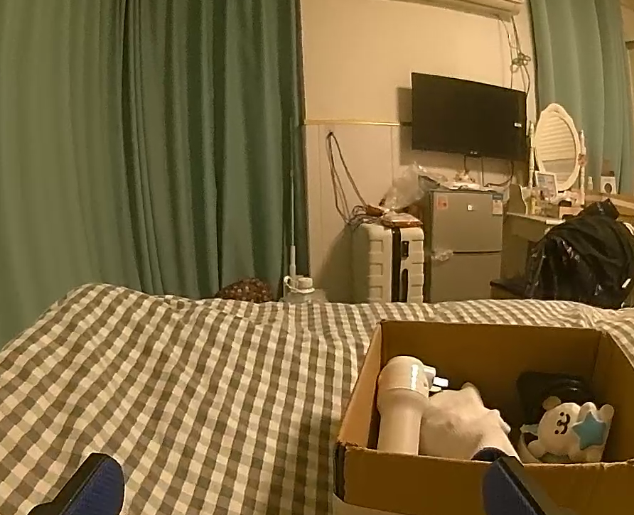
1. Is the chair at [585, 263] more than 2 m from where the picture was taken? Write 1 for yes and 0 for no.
0
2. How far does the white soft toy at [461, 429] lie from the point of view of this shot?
roughly 0.31 m
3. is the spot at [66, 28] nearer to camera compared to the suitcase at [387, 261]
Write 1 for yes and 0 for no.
1
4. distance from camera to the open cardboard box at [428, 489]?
roughly 0.20 m
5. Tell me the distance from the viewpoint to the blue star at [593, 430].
roughly 0.27 m
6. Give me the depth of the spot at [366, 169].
roughly 2.33 m
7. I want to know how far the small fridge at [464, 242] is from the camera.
roughly 2.04 m
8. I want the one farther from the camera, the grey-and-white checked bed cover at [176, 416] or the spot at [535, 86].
the spot at [535, 86]
